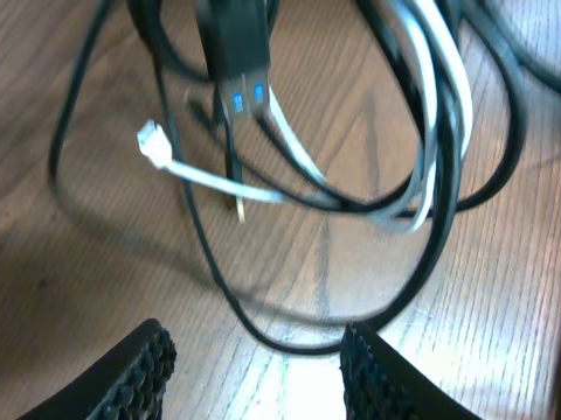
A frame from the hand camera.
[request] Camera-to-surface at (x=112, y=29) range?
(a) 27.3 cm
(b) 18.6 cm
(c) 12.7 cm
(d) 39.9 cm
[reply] a
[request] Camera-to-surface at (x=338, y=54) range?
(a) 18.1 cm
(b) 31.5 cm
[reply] b
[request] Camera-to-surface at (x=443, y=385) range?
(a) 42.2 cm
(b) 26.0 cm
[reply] b
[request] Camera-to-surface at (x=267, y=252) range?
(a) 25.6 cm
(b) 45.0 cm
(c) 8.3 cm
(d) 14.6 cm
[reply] a
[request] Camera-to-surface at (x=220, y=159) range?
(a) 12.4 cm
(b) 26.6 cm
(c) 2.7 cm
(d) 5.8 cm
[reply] b
